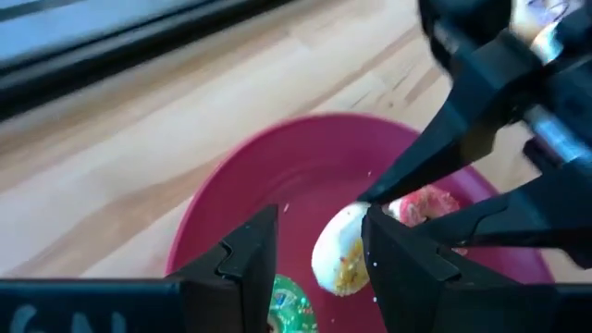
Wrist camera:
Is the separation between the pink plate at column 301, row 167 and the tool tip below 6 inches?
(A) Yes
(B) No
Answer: A
